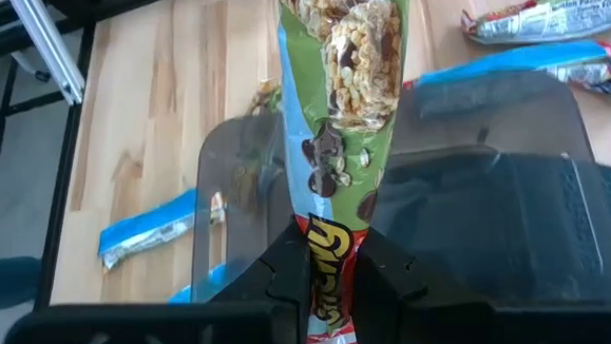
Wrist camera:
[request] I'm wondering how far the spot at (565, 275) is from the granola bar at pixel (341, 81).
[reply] 206 mm
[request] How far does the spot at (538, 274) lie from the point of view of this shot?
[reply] 205 mm
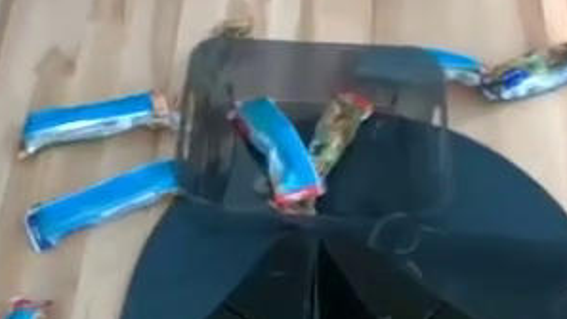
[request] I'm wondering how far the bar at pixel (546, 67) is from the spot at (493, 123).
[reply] 71 mm
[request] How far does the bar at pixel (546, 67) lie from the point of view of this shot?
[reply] 558 mm
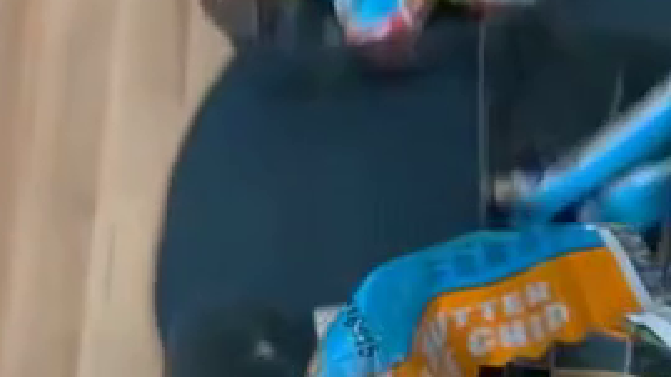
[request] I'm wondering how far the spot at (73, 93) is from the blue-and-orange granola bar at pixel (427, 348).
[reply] 465 mm
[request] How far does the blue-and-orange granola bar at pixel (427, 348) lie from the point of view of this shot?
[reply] 75 mm
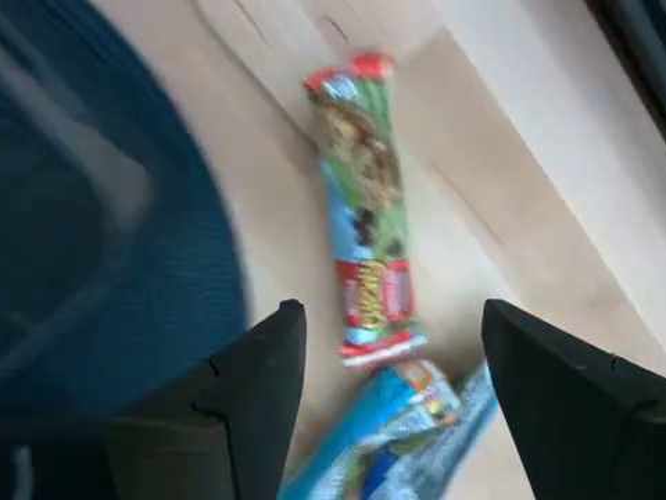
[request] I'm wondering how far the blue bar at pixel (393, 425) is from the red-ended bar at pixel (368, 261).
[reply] 79 mm
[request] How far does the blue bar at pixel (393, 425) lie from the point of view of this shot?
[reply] 210 mm
